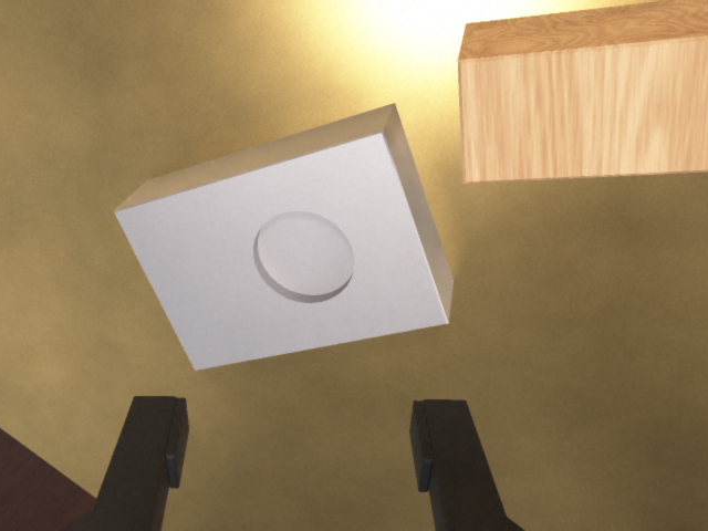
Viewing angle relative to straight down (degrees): 30
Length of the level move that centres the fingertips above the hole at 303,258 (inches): 0.7
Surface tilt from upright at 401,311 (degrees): 90
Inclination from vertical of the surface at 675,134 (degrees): 90
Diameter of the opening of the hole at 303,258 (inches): 1.3
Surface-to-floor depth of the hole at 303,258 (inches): 0.2
